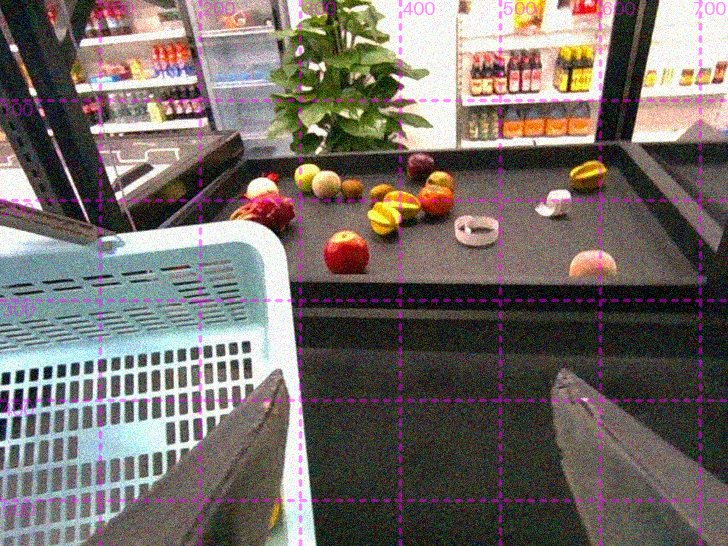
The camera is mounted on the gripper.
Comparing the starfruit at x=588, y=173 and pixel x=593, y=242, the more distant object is the starfruit at x=588, y=173.
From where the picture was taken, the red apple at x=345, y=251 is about 38.7 in away.
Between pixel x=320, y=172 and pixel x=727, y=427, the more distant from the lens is pixel x=320, y=172.
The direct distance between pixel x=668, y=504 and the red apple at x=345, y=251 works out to 36.4 in.
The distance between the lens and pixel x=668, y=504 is 2.6 in.
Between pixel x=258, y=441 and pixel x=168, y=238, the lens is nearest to pixel x=258, y=441.
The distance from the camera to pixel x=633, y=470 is 2.9 in.
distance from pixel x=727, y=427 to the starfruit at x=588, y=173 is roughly 31.0 in
